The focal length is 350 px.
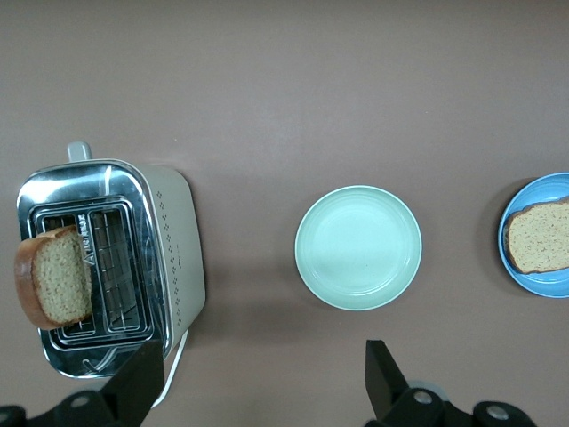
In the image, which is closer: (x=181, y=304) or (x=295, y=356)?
(x=181, y=304)

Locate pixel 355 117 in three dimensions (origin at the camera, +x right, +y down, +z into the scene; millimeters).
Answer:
(107, -157, 542)

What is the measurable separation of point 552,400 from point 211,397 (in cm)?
58.1

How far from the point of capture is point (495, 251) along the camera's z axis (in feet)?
1.836

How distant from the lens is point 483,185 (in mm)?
550

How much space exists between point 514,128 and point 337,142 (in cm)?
28.2

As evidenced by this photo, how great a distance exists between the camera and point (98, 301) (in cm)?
38.5

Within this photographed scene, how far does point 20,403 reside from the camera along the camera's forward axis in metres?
0.592

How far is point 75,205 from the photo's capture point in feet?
1.226

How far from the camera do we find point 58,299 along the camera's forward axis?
36.2 centimetres

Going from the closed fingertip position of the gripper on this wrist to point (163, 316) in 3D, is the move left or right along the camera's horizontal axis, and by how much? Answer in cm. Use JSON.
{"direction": "left", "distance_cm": 13.1}

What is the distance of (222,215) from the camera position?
558 millimetres

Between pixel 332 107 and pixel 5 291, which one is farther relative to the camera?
pixel 5 291

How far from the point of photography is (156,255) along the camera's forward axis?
382 millimetres

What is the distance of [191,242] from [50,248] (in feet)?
0.598

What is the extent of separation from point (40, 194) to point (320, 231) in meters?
0.373

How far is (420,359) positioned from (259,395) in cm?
28.0

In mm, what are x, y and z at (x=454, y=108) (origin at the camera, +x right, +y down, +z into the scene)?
(264, -172, 540)

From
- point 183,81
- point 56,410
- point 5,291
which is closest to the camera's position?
point 56,410

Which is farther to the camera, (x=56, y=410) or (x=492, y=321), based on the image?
(x=492, y=321)

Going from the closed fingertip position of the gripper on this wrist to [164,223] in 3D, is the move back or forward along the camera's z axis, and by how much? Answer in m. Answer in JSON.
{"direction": "forward", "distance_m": 0.243}

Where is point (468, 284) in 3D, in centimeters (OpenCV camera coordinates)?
(29.8, 11.0, 56.5)

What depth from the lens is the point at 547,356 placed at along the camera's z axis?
1.886 feet

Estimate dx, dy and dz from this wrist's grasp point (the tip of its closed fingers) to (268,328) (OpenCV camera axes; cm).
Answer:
(-2.1, 12.4, 41.0)

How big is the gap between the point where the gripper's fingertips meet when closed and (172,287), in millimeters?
275

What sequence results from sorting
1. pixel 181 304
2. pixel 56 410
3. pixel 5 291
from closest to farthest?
pixel 56 410, pixel 181 304, pixel 5 291

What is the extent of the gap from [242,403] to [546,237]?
57.0cm
